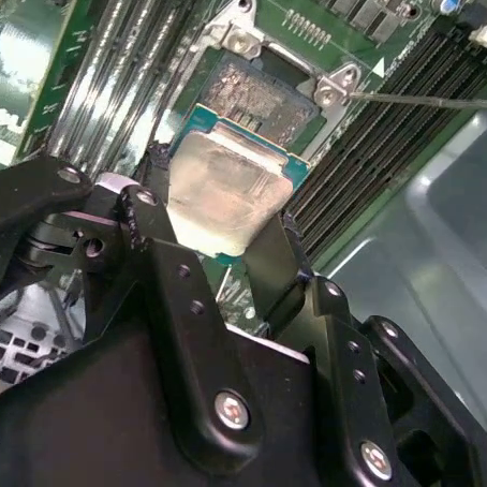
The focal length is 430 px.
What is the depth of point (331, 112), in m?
0.194
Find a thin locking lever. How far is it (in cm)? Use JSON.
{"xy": [426, 101], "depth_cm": 18.7}
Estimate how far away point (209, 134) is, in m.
0.135
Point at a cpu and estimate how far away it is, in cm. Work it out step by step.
Position in the image: (227, 192)
Edge pixels: (170, 161), (270, 217)
Apparent size = √((270 − 170)² + (217 − 161)²) = 115 px
Physical size ≈ 4.1 cm
Distance from the camera = focal length × physical size ÷ apparent size = 430 × 4.1 ÷ 115 = 15.3 cm
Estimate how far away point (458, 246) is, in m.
0.180
